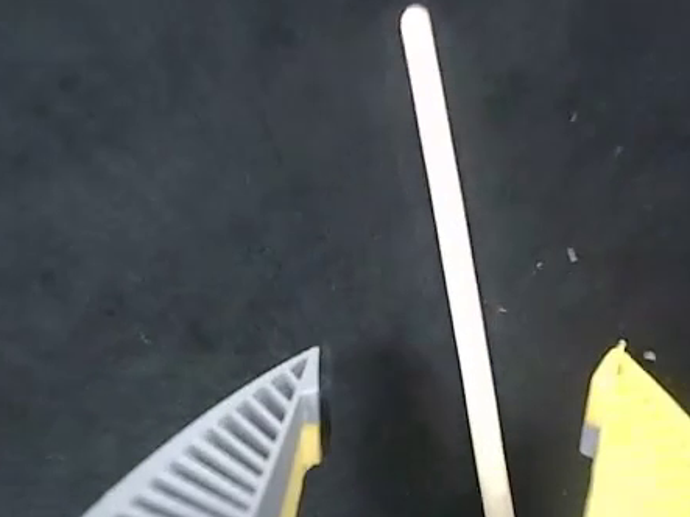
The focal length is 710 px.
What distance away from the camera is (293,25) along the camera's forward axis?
0.145 m

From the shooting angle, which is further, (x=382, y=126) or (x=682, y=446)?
(x=382, y=126)

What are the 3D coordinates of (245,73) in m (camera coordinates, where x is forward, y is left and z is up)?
(0.145, 0.020, 0.038)

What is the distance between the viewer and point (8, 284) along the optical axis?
14.8cm

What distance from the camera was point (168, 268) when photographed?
14.7 centimetres

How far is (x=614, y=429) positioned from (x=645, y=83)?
0.241 ft

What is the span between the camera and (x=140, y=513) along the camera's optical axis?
0.295ft

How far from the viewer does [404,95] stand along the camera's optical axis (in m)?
0.144

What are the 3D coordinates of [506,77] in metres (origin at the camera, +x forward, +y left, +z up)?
(0.143, -0.033, 0.037)

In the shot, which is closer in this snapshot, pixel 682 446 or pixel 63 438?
pixel 682 446

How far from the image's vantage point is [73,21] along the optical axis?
0.147 m

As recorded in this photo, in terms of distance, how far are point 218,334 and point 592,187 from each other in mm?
82

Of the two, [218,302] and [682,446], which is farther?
[218,302]

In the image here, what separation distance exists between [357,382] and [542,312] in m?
0.041

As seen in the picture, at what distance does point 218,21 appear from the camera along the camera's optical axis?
14.5cm

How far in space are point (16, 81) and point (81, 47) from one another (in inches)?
0.59

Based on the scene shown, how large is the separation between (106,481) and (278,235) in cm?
6.3

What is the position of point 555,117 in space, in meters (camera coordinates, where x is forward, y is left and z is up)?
(0.143, -0.043, 0.029)

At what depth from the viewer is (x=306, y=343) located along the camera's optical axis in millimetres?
146

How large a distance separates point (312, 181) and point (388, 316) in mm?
32

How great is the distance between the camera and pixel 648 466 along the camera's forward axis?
0.324 ft
